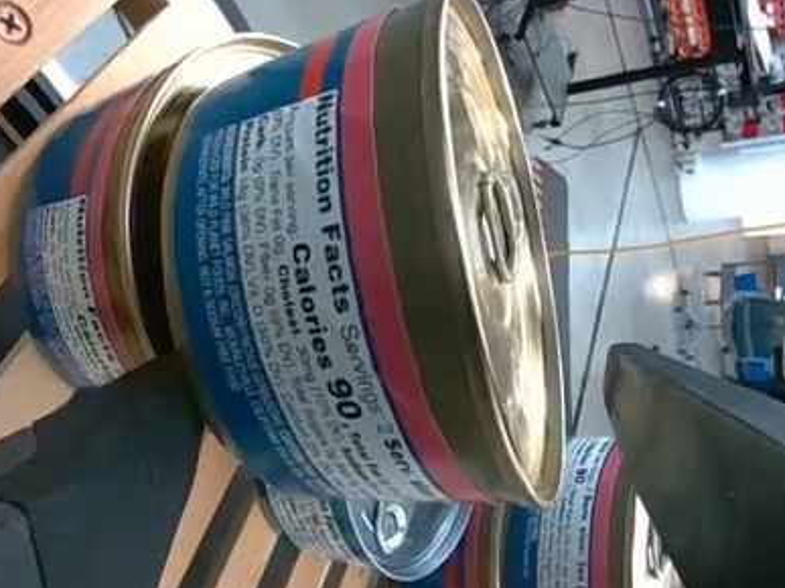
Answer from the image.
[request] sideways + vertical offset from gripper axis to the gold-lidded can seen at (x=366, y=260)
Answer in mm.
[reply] 8 left; 26 up
